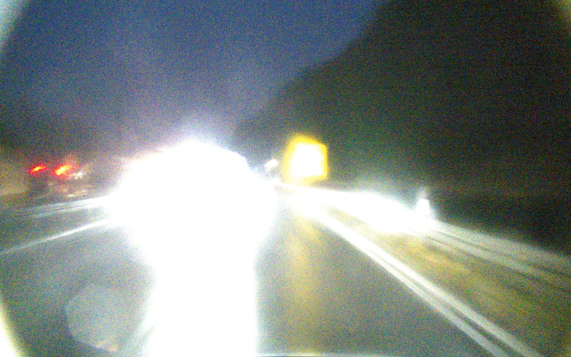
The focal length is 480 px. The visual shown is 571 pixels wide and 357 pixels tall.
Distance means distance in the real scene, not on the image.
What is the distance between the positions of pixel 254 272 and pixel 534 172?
26.6 ft

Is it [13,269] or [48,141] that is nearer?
[13,269]

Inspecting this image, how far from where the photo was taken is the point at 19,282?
717 centimetres

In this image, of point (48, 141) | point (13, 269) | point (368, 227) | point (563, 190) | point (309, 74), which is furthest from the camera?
point (309, 74)

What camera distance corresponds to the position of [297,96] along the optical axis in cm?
4455

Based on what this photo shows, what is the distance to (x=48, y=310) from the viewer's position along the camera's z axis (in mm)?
5704

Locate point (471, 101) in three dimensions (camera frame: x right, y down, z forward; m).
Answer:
(6.26, -2.42, 16.56)

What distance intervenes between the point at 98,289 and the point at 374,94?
1849cm

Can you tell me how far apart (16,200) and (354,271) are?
24.6 feet

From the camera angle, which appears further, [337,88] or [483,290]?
[337,88]

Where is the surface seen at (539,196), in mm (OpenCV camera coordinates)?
(5404, 425, 10384)

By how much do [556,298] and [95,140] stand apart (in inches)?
1398

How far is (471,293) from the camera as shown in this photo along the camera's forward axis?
6.04m

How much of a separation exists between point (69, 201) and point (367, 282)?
3279 cm

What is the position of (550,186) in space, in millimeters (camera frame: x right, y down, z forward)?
(5791, 233, 10702)

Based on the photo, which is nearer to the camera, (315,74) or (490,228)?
(490,228)

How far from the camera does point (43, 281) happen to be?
23.9 feet

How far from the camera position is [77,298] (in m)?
6.23

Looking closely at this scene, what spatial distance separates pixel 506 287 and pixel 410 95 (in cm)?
1996

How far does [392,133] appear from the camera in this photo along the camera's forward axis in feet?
98.3

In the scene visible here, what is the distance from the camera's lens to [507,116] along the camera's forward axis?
50.6 feet

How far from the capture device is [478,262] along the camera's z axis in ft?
22.5

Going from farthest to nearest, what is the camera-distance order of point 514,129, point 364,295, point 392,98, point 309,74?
point 309,74 > point 392,98 > point 514,129 > point 364,295
